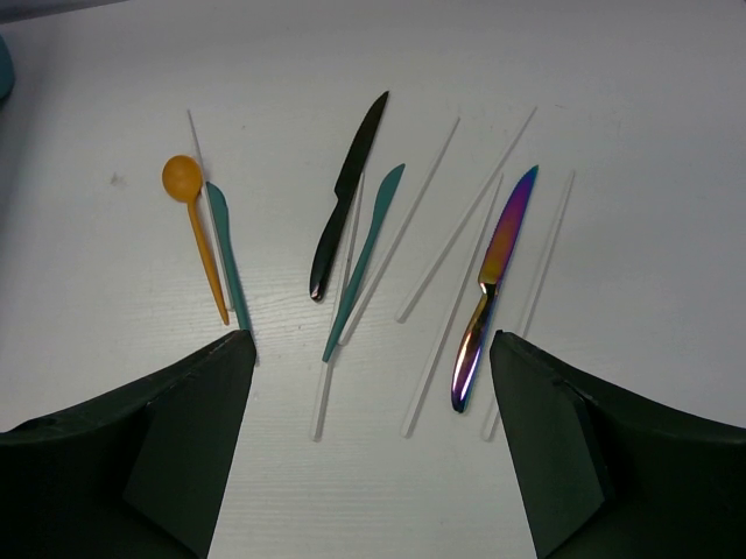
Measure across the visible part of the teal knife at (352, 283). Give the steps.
Physical size: about 18.1 cm
Edge pixels: (324, 360), (395, 168)
Size in pixels = sqrt((395 - 324)^2 + (360 - 168)^2) = 205 px
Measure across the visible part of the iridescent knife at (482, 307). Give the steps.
Physical size: about 19.7 cm
Edge pixels: (453, 405), (522, 177)
Size in pixels = sqrt((522 - 453)^2 + (405 - 177)^2) = 238 px
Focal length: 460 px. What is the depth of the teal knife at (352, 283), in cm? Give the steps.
Distance from the camera = focal length * physical size / size in pixels = 460 * 18.1 / 205 = 40.6 cm
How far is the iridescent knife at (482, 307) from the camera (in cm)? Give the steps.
Distance from the camera = focal length * physical size / size in pixels = 460 * 19.7 / 238 = 38.1 cm
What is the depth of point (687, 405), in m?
0.31
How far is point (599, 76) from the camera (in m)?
0.41
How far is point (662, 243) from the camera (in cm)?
35.0
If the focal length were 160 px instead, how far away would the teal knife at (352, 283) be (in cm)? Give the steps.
Distance from the camera = focal length * physical size / size in pixels = 160 * 18.1 / 205 = 14.1 cm
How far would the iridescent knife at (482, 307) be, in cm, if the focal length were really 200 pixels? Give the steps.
Distance from the camera = focal length * physical size / size in pixels = 200 * 19.7 / 238 = 16.6 cm
